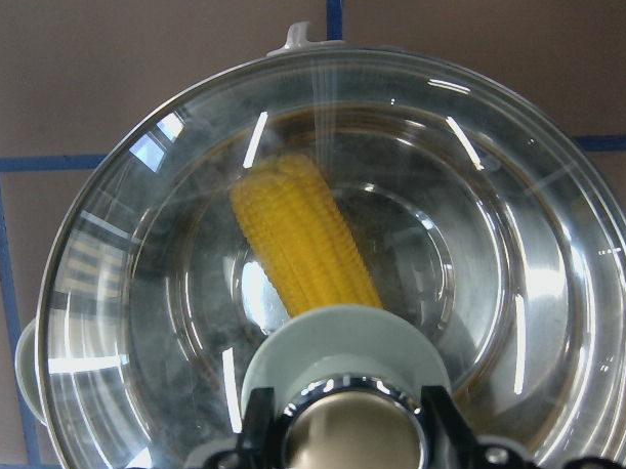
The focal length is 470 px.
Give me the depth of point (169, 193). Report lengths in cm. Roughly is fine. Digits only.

21

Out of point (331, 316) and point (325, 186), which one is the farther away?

point (325, 186)

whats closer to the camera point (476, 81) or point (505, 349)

point (476, 81)

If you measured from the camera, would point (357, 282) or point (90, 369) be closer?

point (90, 369)

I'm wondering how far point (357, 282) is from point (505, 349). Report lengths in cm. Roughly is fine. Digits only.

10

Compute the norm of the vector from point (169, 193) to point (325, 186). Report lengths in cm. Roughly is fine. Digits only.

8

